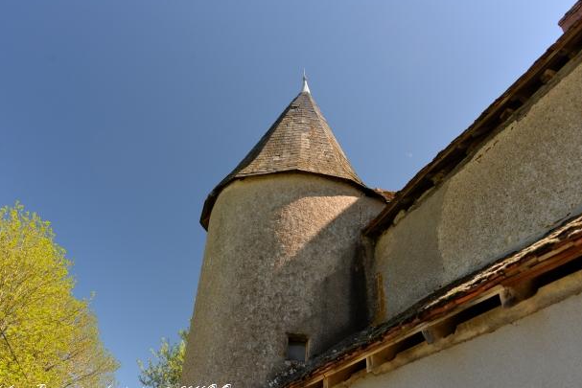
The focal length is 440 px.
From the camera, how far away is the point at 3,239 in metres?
15.0

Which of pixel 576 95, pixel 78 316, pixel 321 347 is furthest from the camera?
pixel 78 316

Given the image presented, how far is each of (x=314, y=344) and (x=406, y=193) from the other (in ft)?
11.6

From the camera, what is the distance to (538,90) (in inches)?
257

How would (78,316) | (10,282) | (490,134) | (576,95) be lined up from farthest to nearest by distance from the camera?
(78,316)
(10,282)
(490,134)
(576,95)

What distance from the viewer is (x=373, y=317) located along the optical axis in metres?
9.44

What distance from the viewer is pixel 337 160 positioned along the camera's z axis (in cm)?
1204

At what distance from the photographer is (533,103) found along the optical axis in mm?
6554

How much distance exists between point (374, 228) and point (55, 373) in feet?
41.3

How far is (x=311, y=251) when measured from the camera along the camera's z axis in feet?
32.6

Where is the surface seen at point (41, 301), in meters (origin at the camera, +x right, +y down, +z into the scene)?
(-8.42, 3.63, 14.85)

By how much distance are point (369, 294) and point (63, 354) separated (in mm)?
12998

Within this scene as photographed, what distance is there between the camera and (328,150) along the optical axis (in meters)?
12.3

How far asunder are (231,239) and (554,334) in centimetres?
755

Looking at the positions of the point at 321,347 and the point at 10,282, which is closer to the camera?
the point at 321,347

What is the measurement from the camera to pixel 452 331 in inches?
185

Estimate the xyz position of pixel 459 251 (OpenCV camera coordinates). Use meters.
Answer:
(2.79, 0.95, 7.29)

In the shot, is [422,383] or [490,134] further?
[490,134]

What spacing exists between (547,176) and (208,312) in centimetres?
698

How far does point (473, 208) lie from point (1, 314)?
549 inches

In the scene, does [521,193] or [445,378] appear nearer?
[445,378]

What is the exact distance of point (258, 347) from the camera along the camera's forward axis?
8607 mm

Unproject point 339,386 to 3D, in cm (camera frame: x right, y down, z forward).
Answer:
(68, 269, 616)
